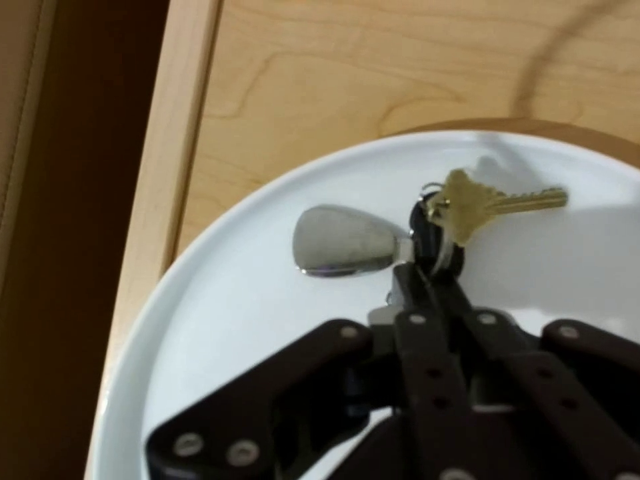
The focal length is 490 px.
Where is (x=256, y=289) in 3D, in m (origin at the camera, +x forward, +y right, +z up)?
(0.185, -0.024, -0.019)

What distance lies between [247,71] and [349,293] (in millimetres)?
94

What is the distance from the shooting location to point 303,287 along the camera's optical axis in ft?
0.60

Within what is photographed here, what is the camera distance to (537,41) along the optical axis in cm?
18.1

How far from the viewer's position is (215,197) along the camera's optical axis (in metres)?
0.19

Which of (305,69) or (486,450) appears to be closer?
(486,450)

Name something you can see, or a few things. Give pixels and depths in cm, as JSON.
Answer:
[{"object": "silvery rounded fob", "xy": [343, 242], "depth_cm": 17.8}]

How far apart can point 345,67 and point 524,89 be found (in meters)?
0.07

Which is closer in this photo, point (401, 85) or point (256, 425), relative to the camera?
point (256, 425)

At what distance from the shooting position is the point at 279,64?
190 mm

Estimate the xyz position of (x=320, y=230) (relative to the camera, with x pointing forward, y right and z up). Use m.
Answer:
(0.179, 0.000, 0.004)

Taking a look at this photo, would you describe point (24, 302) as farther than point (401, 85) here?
Yes

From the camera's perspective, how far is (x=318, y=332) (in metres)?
0.12

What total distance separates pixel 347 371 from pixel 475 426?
0.04 meters

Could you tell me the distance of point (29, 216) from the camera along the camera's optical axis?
0.25 meters

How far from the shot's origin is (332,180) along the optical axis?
174mm

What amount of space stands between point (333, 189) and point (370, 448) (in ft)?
0.34

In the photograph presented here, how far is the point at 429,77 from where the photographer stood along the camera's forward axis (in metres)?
0.18
